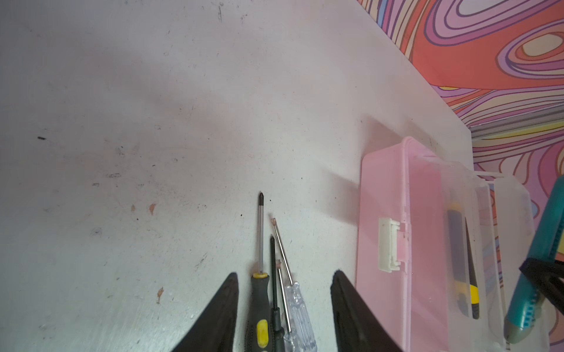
Checking: how far is point (456,145) from my camera right now?
Answer:
About 56.3 cm.
How far away does point (139,186) sit from the point where this was shot?
Answer:
About 15.7 cm.
Is point (489,161) farther from the camera than point (317,307)?
Answer:
Yes.
Need depth of point (147,117) from the camera.
Answer:
About 16.6 cm.
In this picture, how far from the camera is point (212,341)?
Answer:
About 6.1 cm.
Give me the range from the camera to point (90,238).
Answer:
About 13.8 cm.
